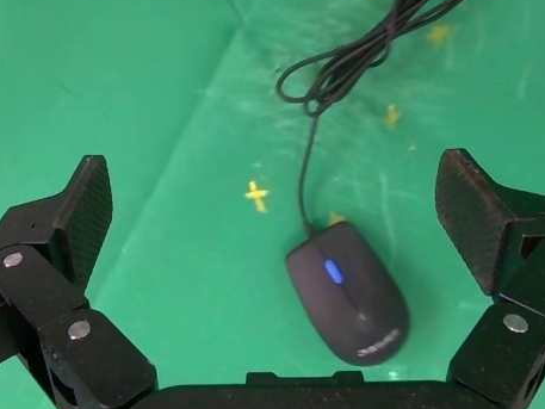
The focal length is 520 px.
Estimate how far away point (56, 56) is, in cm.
29.0
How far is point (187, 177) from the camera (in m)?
0.319
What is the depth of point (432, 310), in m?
0.373
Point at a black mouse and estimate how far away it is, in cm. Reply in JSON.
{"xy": [346, 289], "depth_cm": 33.6}
